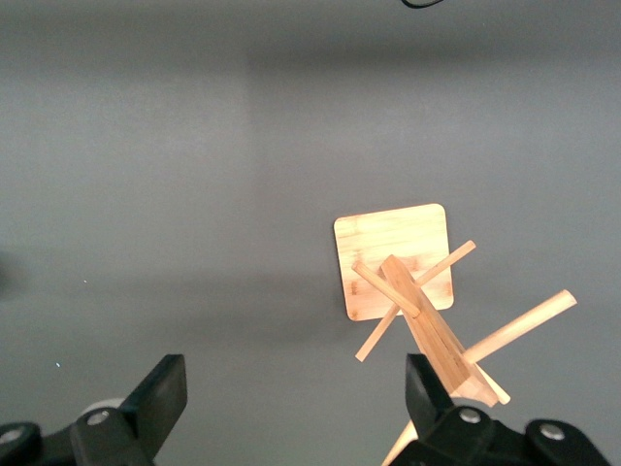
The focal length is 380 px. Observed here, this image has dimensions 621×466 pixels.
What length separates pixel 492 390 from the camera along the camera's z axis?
234mm

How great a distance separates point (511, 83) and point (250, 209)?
411 mm

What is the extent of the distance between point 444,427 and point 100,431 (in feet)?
0.302

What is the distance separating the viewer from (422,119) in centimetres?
53.1

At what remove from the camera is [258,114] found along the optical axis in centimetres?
53.9

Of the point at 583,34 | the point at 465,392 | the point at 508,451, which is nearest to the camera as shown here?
the point at 508,451

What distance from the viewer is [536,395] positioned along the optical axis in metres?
0.592

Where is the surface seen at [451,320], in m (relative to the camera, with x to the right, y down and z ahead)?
(0.214, 0.133, 0.578)

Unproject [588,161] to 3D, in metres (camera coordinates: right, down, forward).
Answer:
(0.393, -0.104, 0.531)

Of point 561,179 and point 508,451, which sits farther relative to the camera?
point 561,179

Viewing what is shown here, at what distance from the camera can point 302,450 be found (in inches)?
24.57

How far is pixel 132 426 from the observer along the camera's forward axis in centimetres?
11.1

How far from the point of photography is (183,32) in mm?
526

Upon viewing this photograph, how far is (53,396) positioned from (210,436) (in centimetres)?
27.2

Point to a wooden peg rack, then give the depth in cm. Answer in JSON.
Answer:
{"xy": [417, 292], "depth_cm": 38.5}

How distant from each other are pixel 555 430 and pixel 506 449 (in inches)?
0.52

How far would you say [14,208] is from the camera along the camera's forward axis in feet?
1.893

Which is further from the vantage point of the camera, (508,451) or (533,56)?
(533,56)
